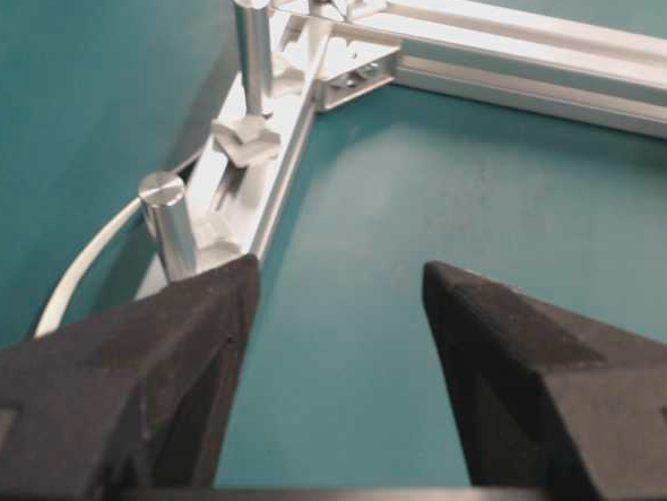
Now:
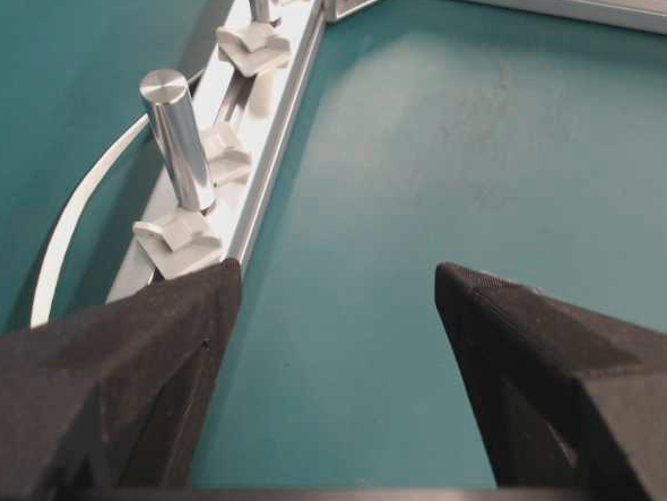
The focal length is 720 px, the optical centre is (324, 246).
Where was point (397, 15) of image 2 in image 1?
[384, 105]
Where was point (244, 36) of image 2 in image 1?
[238, 128]
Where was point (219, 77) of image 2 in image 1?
[213, 168]
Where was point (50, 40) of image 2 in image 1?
[48, 121]
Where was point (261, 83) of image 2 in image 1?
[253, 174]
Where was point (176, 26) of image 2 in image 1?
[172, 111]
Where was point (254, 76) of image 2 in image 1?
[246, 167]
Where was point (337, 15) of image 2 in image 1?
[327, 105]
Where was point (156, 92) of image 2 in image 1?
[154, 195]
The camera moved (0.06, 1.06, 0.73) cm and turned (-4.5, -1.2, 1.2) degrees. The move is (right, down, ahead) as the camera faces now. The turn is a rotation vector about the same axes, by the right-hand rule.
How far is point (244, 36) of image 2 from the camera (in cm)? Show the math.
Match in image 1: (238, 128)
Lens distortion: small
With the camera's turn undone = (238, 128) rotated by (4.5, 1.2, -1.2) degrees = (249, 71)
Disparity in y = 71 − 36 = 35 px
Pixels from centre = 71 − 246 = -175 px
Depth = (focal length × move down − pixels from centre × move ahead) / disparity = (720 × 1.06 − (-175) × 0.73) / 35 = (763.2 − (-127.75)) / 35 = 890.95 / 35 = 25.5 cm
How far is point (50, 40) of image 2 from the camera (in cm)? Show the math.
Match in image 1: (48, 121)
Lens distortion: small
With the camera's turn undone = (48, 121) rotated by (4.5, 1.2, -1.2) degrees = (58, 69)
Disparity in y = 69 − 40 = 29 px
Pixels from centre = 69 − 246 = -177 px
Depth = (focal length × move down − pixels from centre × move ahead) / disparity = (720 × 1.06 − (-177) × 0.73) / 29 = (763.2 − (-129.21)) / 29 = 892.41 / 29 = 30.8 cm
